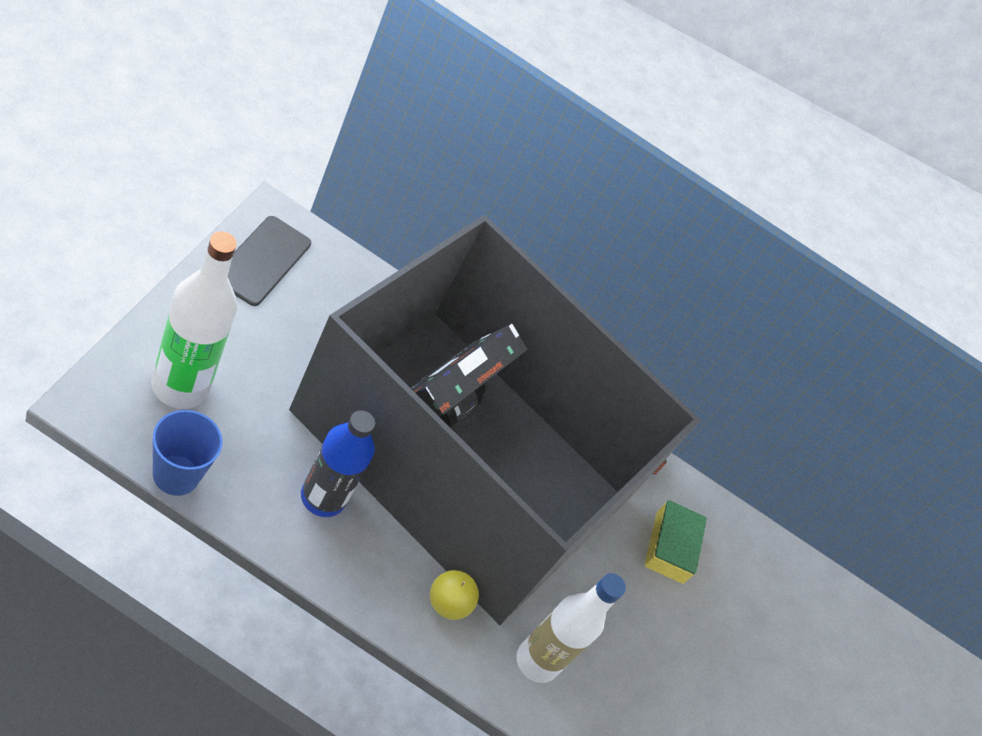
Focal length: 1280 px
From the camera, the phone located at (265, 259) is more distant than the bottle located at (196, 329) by 1.0 ft.
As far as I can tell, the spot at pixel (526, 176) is 6.8 ft from the camera.
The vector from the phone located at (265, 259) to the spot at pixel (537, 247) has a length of 1.7 ft.
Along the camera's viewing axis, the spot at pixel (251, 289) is 5.9 ft out.
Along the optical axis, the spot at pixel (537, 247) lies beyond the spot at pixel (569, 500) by 1.3 ft.
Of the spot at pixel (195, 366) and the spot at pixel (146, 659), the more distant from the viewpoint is the spot at pixel (195, 366).
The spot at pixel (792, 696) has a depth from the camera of 5.7 ft.
